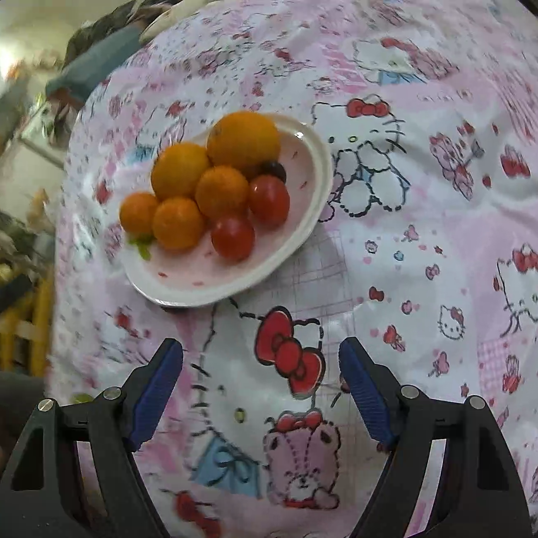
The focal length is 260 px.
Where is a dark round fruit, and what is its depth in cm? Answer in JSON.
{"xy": [274, 169], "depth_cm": 18.4}
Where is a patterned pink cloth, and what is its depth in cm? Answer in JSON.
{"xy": [451, 249], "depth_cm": 12.2}
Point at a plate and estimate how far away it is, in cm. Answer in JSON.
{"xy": [198, 277], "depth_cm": 19.1}
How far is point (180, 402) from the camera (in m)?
0.164
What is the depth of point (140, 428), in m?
0.063
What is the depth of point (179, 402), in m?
0.165
